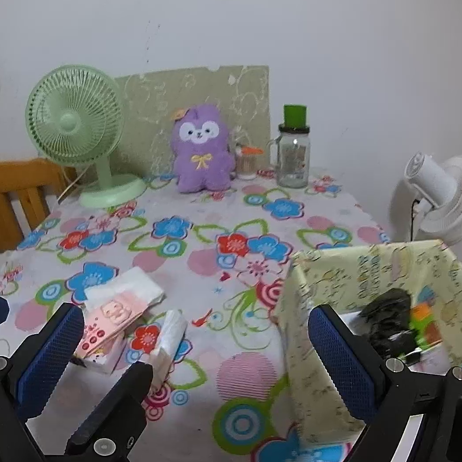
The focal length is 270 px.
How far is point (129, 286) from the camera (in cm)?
32.1
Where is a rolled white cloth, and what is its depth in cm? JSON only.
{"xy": [169, 341], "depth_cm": 24.9}
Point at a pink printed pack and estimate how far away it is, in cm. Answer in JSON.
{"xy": [105, 326], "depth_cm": 25.6}
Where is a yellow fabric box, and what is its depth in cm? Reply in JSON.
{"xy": [326, 403], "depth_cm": 12.4}
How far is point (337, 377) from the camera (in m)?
0.077
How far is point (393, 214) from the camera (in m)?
0.749
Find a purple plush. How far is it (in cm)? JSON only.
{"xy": [202, 150], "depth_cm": 57.9}
